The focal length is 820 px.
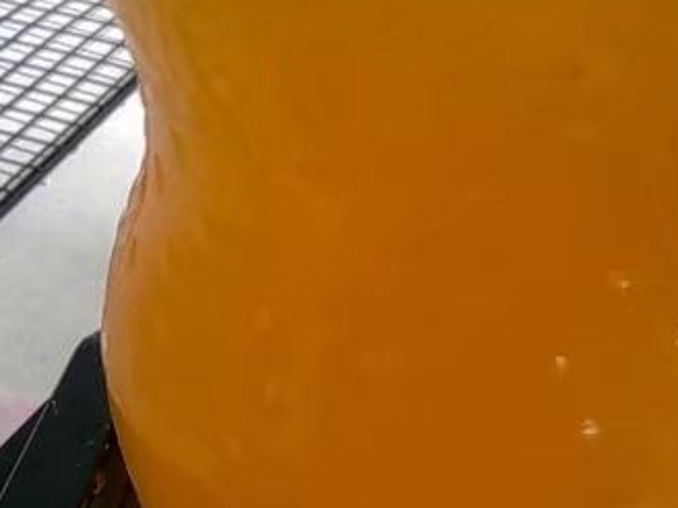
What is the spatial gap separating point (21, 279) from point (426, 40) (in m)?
0.19

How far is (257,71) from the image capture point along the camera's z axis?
52 mm

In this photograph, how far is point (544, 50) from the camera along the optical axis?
4.7 centimetres

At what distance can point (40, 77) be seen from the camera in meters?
0.28

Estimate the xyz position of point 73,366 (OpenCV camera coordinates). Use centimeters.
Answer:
(-2.5, 1.0, 7.7)

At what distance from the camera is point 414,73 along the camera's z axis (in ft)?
0.16

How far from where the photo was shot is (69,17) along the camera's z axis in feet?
1.03

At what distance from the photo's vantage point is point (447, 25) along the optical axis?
0.05 meters

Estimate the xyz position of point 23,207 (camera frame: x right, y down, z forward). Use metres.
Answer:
(-0.089, -0.013, 0.235)

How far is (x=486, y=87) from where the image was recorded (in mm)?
49

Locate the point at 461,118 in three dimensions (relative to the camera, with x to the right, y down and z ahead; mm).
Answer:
(8, -8, 50)

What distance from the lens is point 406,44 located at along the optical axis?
0.05 metres

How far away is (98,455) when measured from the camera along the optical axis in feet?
0.22

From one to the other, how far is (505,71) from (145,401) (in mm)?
34
